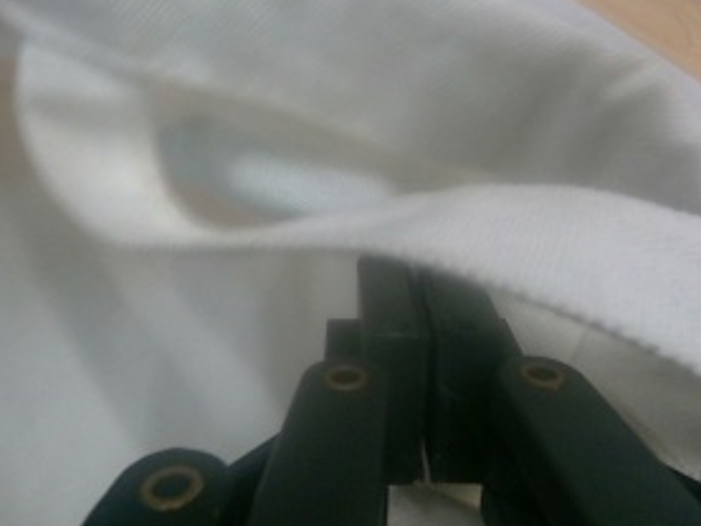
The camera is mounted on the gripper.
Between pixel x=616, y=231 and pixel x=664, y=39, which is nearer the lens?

pixel x=616, y=231

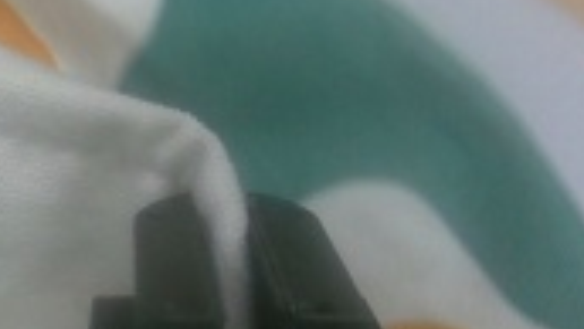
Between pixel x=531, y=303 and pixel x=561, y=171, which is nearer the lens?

pixel x=531, y=303

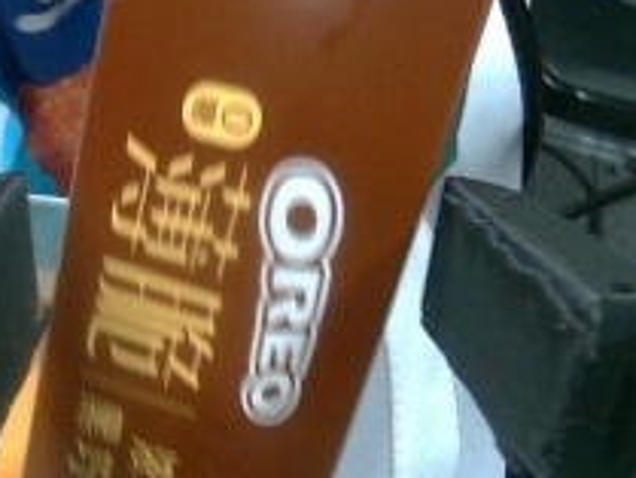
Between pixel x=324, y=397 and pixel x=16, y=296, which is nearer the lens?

pixel x=16, y=296

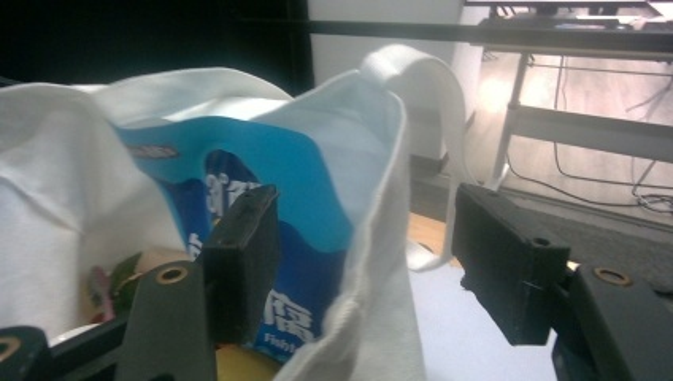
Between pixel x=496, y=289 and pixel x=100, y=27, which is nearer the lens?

pixel x=496, y=289

